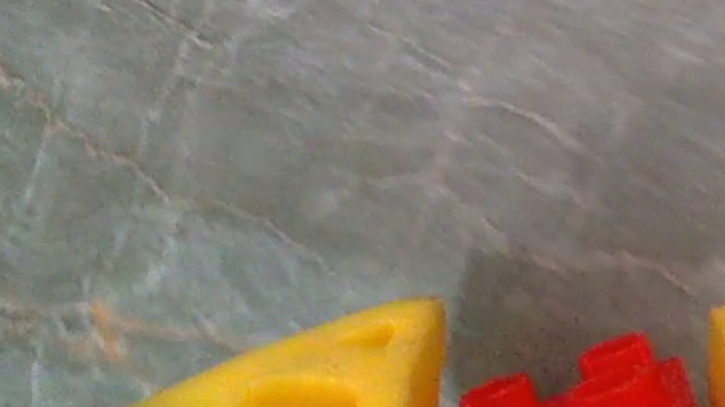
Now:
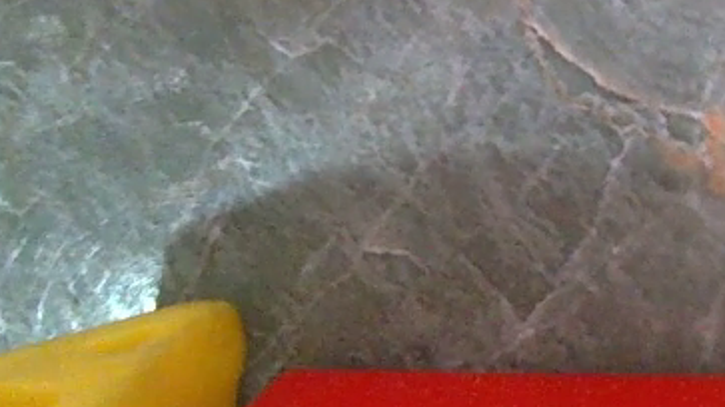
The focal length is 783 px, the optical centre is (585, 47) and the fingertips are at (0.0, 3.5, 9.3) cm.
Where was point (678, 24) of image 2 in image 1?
[51, 244]
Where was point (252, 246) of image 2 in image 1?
out of view
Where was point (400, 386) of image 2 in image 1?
out of view
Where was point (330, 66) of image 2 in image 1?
out of view
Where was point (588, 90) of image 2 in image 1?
[2, 318]
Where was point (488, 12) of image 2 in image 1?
out of view
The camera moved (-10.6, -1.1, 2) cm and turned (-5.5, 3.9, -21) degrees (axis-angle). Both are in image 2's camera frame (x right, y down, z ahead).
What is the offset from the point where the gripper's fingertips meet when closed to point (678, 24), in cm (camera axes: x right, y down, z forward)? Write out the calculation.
Same point in image 1: (51, 244)
Lens distortion: small
Corrected for the turn = (51, 244) rotated by (5.5, -3.9, 21) degrees = (-49, -46)
Parallax in x = -49 - 678 = -727 px
Pixels from centre = -49 - 585 = -634 px
Depth = (focal length * move right - pixels from centre * move ahead) / parallax = (783 * (-10.6) - (-634) * 2) / (-727) = (-8299.8 - (-1268)) / (-727) = -7031.8 / (-727) = 9.7 cm
Right of the camera = (x - centre x) * depth / focal length = (678 - 585) * 9.7 / 783 = 1.2 cm
Down from the camera = (y - centre y) * depth / focal length = (24 - 47) * 9.7 / 783 = -0.3 cm
Offset = (right, down, depth) - fingertips = (1.2, -0.3, 9.7) - (0.0, 3.5, 9.3) = (1.2, -3.8, 0.4) cm
If I closed now, would that point be between the fingertips? no
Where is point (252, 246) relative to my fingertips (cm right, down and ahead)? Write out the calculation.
Same point in image 1: out of view, so can't triangulate
Estimated depth ~ 9.5 cm
Right of the camera = (x - centre x) * depth / focal length = (252 - 585) * 9.5 / 783 = -4.0 cm
Down from the camera = (y - centre y) * depth / focal length = (246 - 47) * 9.5 / 783 = 2.4 cm
Offset = (right, down, depth) - fingertips = (-4.0, 2.4, 9.5) - (0.0, 3.5, 9.3) = (-4.0, -1.1, 0.2) cm
If I closed now, would that point be between the fingertips? maybe
